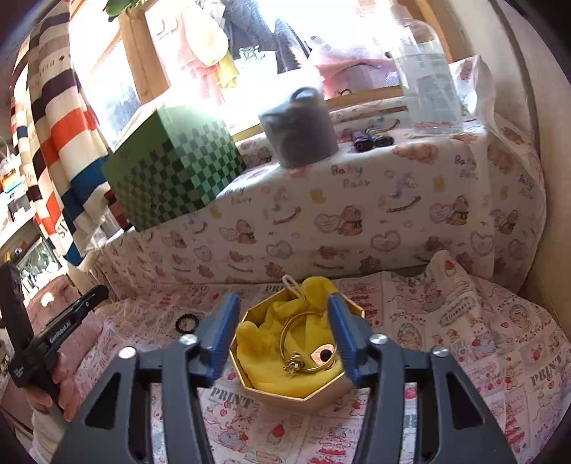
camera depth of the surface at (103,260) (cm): 48
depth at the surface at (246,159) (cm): 33
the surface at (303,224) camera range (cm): 25
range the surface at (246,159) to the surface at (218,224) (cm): 12
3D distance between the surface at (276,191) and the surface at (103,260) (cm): 59
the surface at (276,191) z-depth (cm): 23
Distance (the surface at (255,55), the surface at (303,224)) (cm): 66
